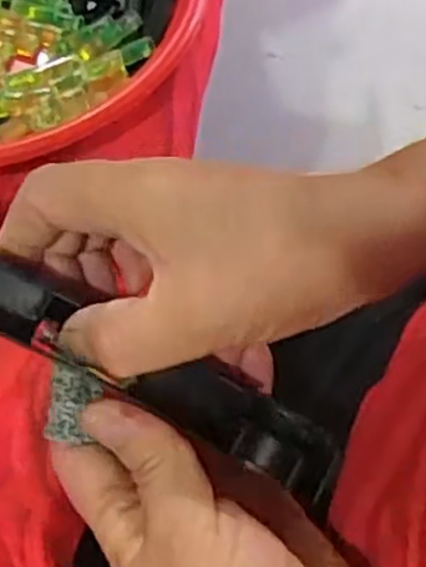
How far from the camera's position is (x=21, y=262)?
301mm

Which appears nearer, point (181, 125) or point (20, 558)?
point (20, 558)

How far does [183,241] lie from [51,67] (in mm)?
193

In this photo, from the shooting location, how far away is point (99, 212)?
0.274 m

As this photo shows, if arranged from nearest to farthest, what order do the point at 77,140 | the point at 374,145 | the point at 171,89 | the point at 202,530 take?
the point at 202,530 < the point at 77,140 < the point at 171,89 < the point at 374,145

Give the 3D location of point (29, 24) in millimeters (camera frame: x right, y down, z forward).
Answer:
(-96, -136, 420)

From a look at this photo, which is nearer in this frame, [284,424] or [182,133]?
[284,424]

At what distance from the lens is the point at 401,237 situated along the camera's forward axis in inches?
10.76

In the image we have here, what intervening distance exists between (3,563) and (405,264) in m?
0.191

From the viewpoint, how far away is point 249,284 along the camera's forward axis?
0.851 feet

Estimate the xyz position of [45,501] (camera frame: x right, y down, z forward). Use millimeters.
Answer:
(-67, 86, 337)

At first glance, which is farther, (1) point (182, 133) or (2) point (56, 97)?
(1) point (182, 133)

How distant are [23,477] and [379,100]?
86.4 cm

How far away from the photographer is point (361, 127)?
1078 millimetres

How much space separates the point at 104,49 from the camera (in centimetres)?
41.7

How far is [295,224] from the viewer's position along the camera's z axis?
10.51 inches

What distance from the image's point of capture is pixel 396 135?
1.087 m

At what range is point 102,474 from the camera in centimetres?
31.0

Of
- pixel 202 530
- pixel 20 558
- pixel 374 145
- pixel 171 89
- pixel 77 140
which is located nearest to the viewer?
pixel 202 530

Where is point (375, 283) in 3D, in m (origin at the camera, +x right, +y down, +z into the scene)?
(0.052, -0.001, 0.273)

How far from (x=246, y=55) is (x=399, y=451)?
80.6 centimetres

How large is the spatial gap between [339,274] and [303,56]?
2.865 feet

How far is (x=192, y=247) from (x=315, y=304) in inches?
1.68
